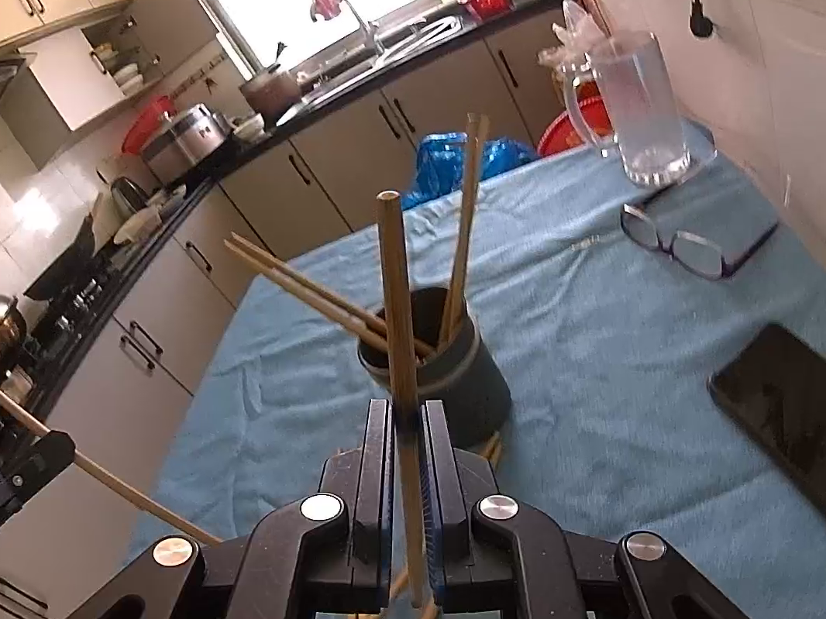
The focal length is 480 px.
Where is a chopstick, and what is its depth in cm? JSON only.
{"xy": [452, 322], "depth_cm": 30.3}
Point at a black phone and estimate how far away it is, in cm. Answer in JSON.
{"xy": [770, 396], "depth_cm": 22.9}
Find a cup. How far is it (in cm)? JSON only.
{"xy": [628, 63], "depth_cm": 38.7}
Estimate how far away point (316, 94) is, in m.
1.763
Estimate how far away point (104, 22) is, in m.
1.634
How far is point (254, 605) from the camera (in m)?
0.052
